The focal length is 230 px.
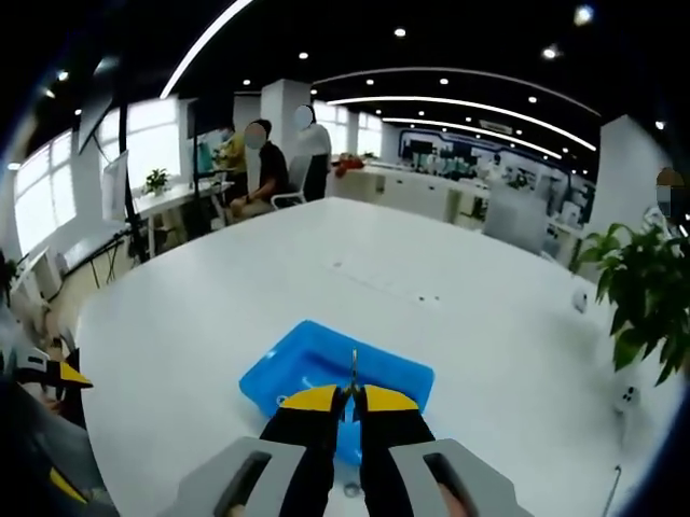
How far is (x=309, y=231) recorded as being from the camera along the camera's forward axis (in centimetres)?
68.2

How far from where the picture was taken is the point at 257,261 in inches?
19.78

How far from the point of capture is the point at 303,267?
0.486 meters

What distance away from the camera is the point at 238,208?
1.751 m

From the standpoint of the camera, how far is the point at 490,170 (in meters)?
3.898

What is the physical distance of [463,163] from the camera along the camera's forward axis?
424.3 cm

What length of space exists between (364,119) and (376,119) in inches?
15.35

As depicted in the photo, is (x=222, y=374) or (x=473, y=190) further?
(x=473, y=190)

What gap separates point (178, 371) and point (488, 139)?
6.224 meters

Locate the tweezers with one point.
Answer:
[354, 365]

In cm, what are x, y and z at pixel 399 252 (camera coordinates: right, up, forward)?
(13.3, 6.0, 57.5)

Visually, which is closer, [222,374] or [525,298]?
[222,374]

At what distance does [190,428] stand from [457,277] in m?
0.560

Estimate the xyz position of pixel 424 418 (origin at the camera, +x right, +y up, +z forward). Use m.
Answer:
(0.086, -0.161, 0.210)

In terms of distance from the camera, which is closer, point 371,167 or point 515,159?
point 371,167

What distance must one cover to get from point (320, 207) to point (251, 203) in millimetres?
1121

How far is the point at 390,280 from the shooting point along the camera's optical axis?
45.5cm

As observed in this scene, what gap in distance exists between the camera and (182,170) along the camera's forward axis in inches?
120.00
